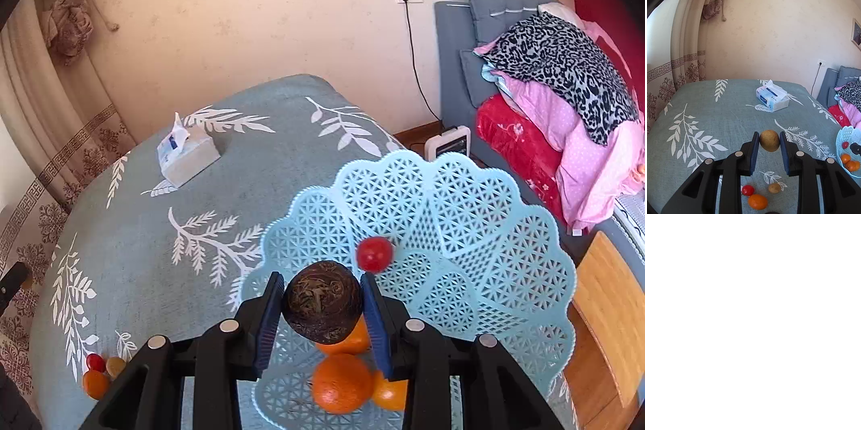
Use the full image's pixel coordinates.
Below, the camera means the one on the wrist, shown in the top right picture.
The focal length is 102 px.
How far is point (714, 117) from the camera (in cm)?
31.9
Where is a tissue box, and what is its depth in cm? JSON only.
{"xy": [772, 99], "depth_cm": 39.0}
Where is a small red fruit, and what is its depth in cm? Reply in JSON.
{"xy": [748, 190], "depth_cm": 15.5}
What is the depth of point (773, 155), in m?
0.257
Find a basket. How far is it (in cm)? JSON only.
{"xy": [851, 136], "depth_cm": 30.7}
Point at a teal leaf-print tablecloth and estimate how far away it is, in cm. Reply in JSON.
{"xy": [704, 107], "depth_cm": 34.4}
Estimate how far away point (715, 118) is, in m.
0.316
